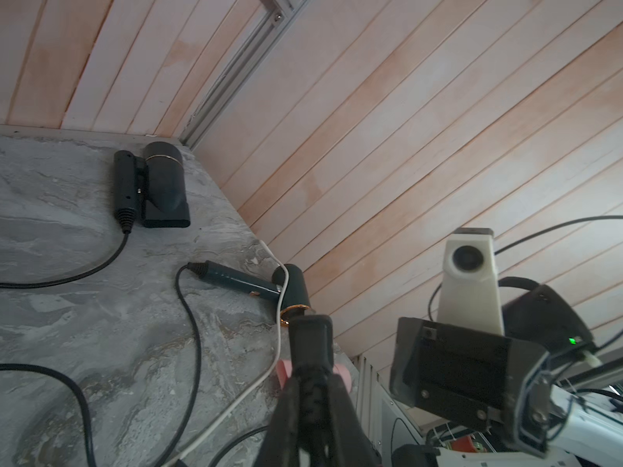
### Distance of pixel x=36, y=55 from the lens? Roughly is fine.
32 centimetres

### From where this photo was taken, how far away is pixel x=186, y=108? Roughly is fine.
59 centimetres

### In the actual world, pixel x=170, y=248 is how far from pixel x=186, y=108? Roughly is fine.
32 centimetres

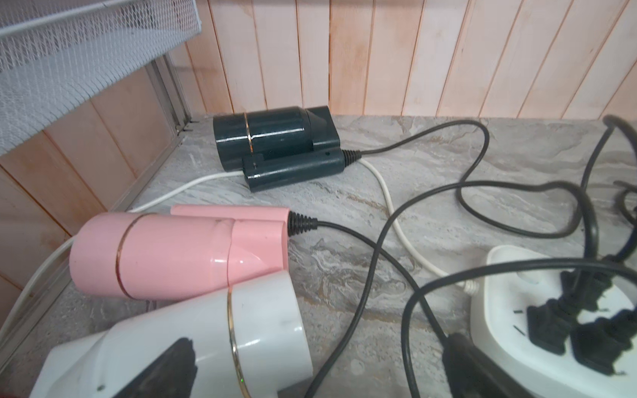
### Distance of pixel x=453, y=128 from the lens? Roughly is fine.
41 centimetres

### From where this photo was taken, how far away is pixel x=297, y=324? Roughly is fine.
14 centimetres

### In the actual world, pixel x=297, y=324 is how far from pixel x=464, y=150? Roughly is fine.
34 centimetres

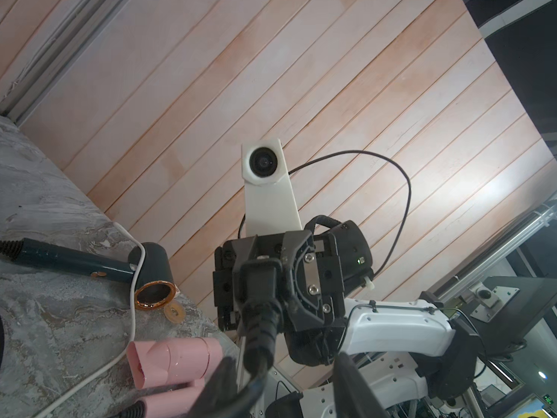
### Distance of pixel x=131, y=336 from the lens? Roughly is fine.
41 centimetres

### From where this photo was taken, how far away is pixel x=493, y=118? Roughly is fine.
64 centimetres

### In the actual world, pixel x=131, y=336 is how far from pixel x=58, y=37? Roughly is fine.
56 centimetres

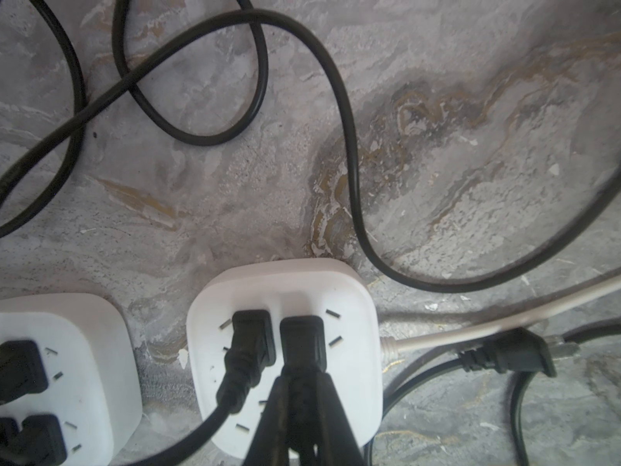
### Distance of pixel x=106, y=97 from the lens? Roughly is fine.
14 centimetres

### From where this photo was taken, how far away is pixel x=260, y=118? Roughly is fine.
14 centimetres

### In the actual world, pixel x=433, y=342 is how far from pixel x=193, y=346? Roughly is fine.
13 centimetres

